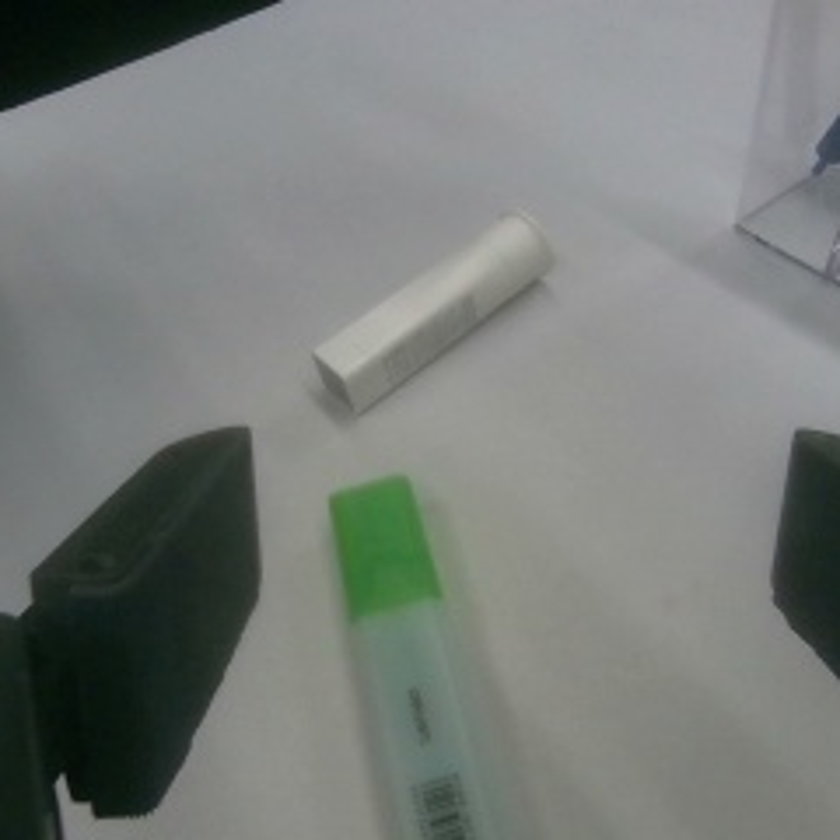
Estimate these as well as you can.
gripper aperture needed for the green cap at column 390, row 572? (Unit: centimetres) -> Somewhere near 2.2cm.
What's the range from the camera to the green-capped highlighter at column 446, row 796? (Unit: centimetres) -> Its depth is about 15.8cm.
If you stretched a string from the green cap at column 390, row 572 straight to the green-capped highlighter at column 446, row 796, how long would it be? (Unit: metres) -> Estimated: 0.055m.
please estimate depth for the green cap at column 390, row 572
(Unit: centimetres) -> The camera is 19.3cm from the green cap at column 390, row 572.
